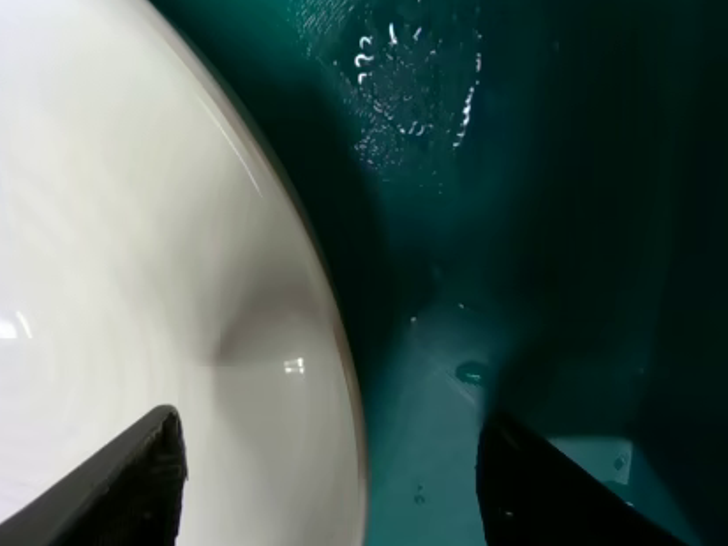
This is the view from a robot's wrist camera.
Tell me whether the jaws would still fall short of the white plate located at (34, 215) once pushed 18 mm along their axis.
yep
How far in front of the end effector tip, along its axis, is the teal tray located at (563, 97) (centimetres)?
1.0 cm
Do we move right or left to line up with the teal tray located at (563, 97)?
right
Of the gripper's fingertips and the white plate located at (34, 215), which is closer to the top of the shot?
the white plate located at (34, 215)
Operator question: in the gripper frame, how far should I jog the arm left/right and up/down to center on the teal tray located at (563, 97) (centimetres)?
right: 3.3 cm / up: 5.5 cm
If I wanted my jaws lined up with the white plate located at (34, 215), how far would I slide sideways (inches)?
left: 2.3 in
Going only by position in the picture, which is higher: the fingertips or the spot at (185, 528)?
the fingertips
